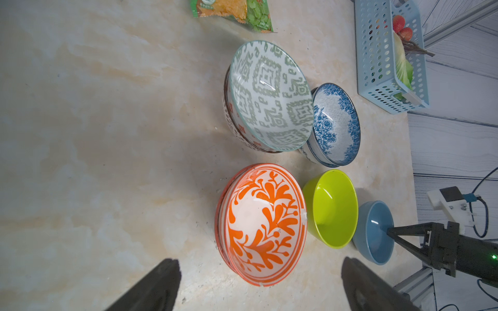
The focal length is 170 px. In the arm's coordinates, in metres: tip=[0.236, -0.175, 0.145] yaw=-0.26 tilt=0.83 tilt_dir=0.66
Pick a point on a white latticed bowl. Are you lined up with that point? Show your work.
White latticed bowl: at (231, 119)
Spot straight below the gripper: (191, 223)
Error right in the image: about 0.022 m
Error up in the image: about 0.105 m
Image right, in the arm's axes = (cos(yaw), sin(yaw)) = (cos(-0.26), sin(-0.26)) = (0.966, -0.257)
Image up, in the arm's axes = (-sin(yaw), cos(yaw)) = (0.257, 0.966)
Move = error right * image right + error up * image up = 0.022 * (0.966, -0.257) + 0.105 * (0.257, 0.966) = (0.048, 0.096) m
New position = tip + move = (0.236, -0.175) + (0.048, 0.096) = (0.284, -0.079) m
Distance to move = sqrt(0.048^2 + 0.096^2) = 0.107 m
Lined up (within 0.02 m)? 0.107 >= 0.02, so no
